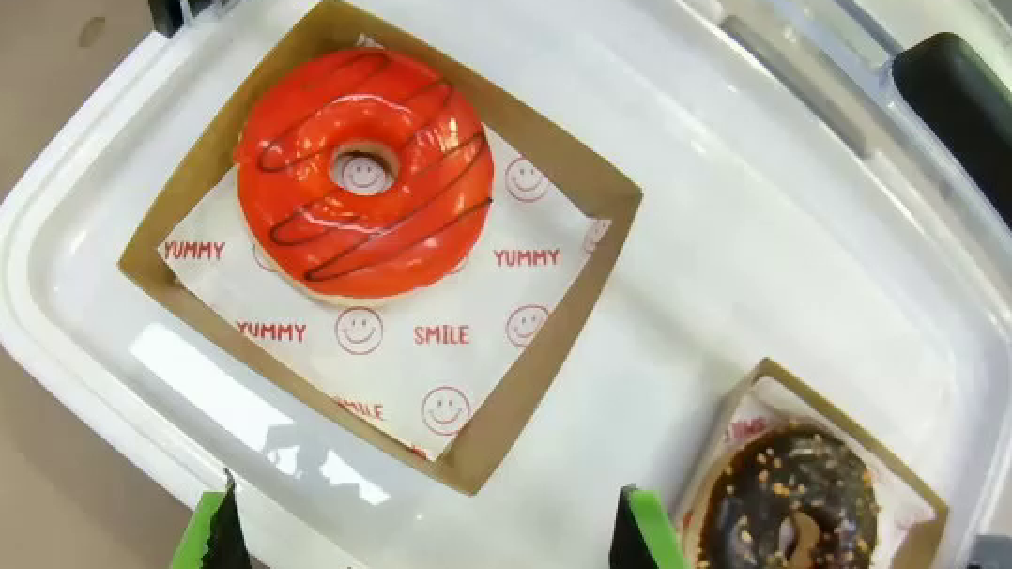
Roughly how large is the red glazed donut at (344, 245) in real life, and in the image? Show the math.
True size ≈ 8.7 cm
Edges: (243, 212), (485, 136)
Size in the image = sqrt((485 - 243)^2 + (212 - 136)^2) = 254 px
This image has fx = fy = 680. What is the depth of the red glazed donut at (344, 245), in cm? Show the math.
Distance from the camera = focal length * true size / size in the image = 680 * 8.7 / 254 = 23.3 cm
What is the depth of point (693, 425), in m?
0.259
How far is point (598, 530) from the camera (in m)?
0.247
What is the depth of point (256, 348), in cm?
23.5
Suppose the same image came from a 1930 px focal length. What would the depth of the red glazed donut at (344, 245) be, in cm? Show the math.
Distance from the camera = focal length * true size / size in the image = 1930 * 8.7 / 254 = 66.1 cm
